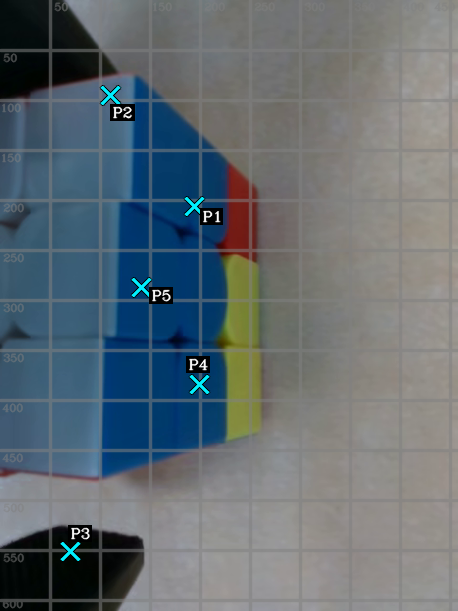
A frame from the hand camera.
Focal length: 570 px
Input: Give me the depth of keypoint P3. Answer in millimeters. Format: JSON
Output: {"value_mm": 110}
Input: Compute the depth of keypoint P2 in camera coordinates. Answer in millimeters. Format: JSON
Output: {"value_mm": 94}
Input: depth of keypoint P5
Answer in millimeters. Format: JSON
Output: {"value_mm": 94}
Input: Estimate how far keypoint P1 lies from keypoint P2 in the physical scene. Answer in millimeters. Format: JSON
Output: {"value_mm": 25}
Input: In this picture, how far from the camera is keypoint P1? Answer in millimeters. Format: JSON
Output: {"value_mm": 110}
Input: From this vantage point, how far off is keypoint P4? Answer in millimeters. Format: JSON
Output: {"value_mm": 110}
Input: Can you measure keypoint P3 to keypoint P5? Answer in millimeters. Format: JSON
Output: {"value_mm": 54}
